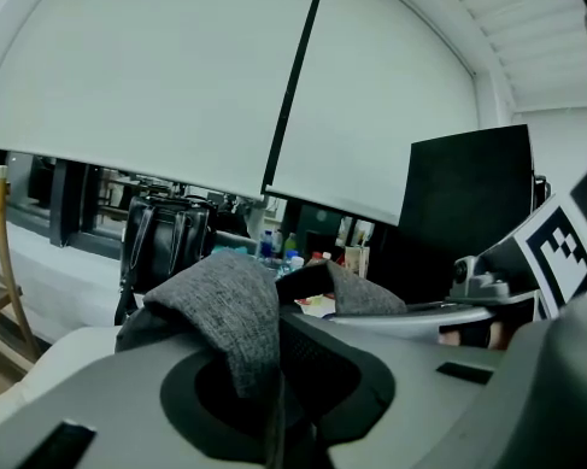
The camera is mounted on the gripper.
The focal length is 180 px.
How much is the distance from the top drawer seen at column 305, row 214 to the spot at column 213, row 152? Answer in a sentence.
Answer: I can't answer that: there isn't a top drawer in the photo.
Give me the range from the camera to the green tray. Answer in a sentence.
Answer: I don't see any green tray in this image.
